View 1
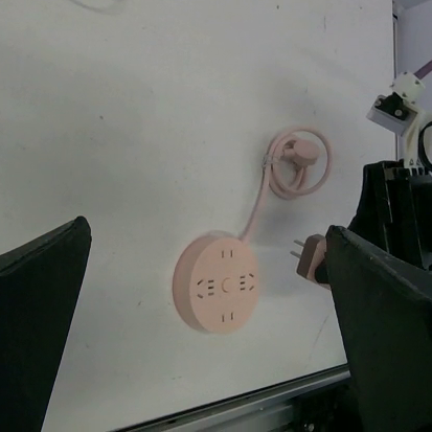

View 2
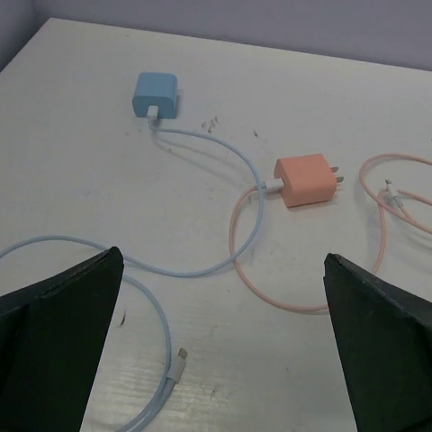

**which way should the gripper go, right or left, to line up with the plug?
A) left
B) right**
B

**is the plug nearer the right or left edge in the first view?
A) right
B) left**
A

